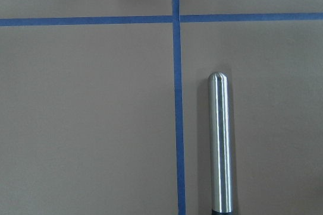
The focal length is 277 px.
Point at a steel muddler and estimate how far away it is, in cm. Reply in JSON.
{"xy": [219, 147], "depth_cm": 35.1}
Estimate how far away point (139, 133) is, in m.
0.365
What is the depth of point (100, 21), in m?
0.371
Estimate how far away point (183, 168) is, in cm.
36.3
